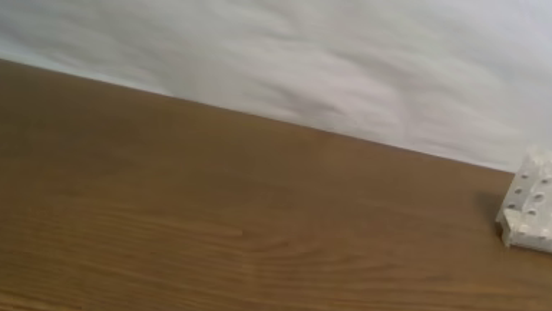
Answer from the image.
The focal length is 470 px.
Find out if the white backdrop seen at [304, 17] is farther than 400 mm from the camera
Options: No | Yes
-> Yes
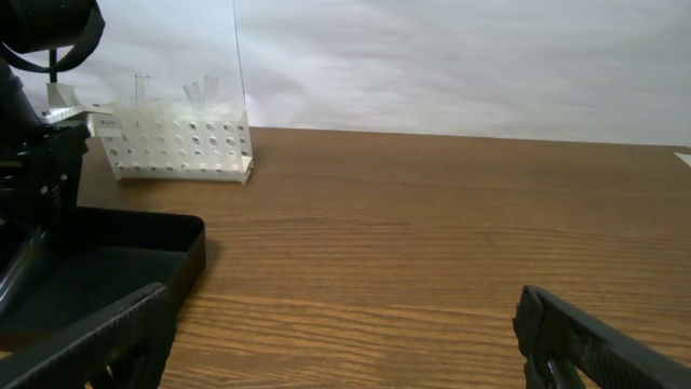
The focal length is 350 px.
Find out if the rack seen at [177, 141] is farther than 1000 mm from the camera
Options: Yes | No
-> No
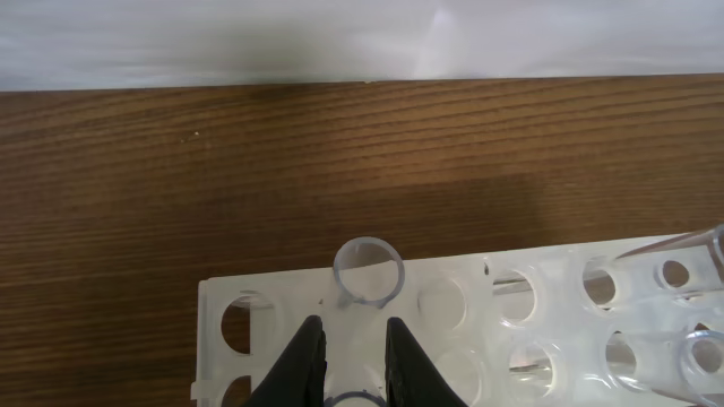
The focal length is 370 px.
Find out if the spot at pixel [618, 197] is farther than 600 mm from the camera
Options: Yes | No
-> No
